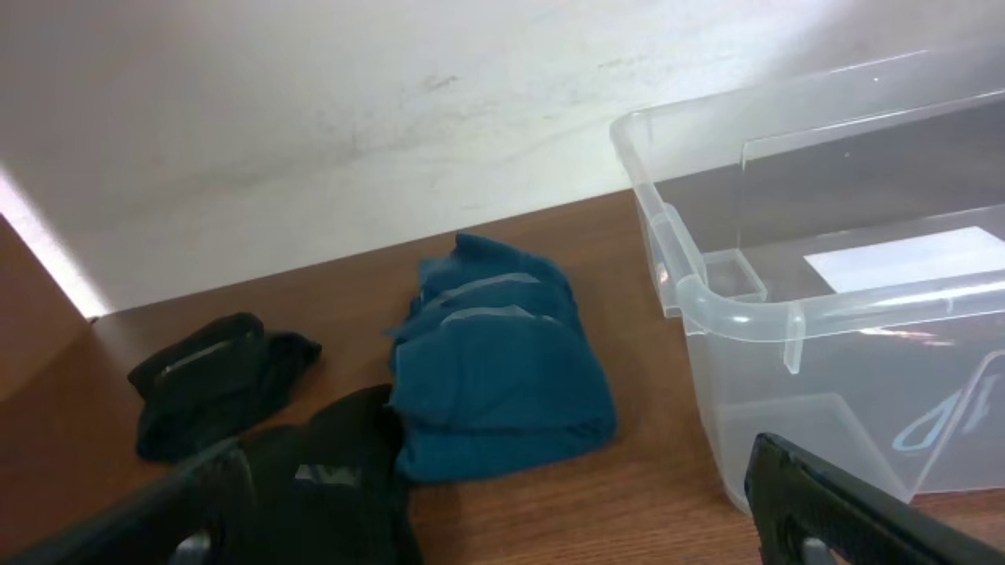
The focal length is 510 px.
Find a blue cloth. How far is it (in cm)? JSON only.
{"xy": [500, 402], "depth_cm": 27.7}
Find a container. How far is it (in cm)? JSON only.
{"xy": [818, 181], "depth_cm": 40.5}
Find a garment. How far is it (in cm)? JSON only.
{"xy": [214, 382], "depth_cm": 39.1}
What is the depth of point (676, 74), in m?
0.559
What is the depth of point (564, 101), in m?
0.569
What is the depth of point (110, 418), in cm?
46.3
